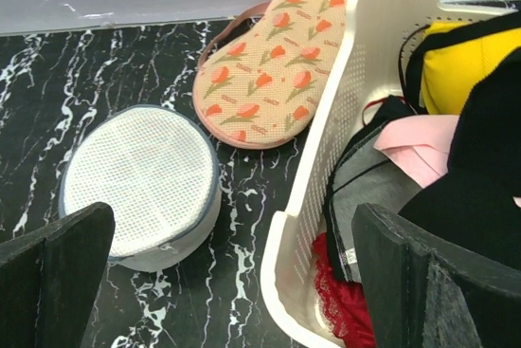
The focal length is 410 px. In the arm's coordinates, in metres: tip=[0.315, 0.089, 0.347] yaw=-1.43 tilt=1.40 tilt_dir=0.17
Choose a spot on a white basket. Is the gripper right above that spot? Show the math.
White basket: at (318, 159)
Going straight down, the gripper lands at: (285, 296)
Gap right in the image ~ 0.031 m
Gap up in the image ~ 0.127 m
Image right, in the arm's axes = (cos(yaw), sin(yaw)) = (cos(-1.43), sin(-1.43)) = (0.140, -0.990)
Image up, in the arm's axes = (-sin(yaw), cos(yaw)) = (0.990, 0.140)
Move = gap right * image right + gap up * image up = 0.031 * (0.140, -0.990) + 0.127 * (0.990, 0.140) = (0.130, -0.013) m
New position = tip + move = (0.315, 0.089) + (0.130, -0.013) = (0.445, 0.076) m
Distance to move = sqrt(0.130**2 + (-0.013)**2) = 0.131 m
Lined up (within 0.02 m)? 0.131 >= 0.02, so no
